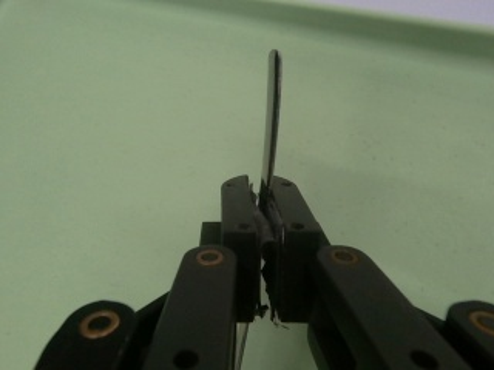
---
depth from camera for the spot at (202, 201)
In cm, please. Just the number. 14.7
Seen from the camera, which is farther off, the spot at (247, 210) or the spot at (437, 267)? spot at (437, 267)
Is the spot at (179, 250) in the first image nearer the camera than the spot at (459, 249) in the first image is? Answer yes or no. no
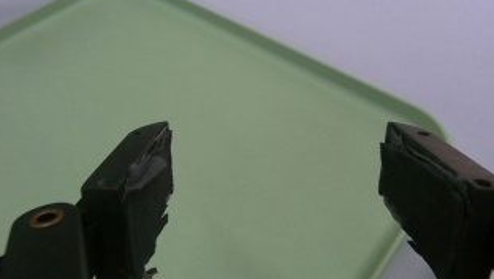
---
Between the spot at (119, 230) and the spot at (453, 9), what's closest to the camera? spot at (119, 230)
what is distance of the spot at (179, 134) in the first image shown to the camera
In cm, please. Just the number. 16.1
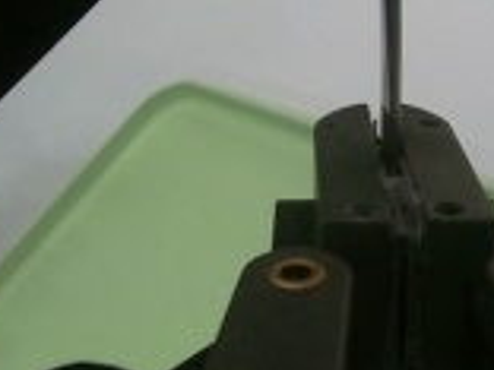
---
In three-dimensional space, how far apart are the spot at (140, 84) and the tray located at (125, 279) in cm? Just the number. 16.7
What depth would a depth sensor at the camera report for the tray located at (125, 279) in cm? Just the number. 37.3
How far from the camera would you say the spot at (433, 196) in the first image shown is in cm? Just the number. 11.6
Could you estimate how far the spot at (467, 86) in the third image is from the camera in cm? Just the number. 32.0
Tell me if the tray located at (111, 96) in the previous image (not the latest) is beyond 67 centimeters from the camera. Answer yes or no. no
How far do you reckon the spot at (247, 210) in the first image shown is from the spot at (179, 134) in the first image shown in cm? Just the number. 8.5
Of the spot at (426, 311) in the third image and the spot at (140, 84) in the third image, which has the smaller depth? spot at (426, 311) in the third image
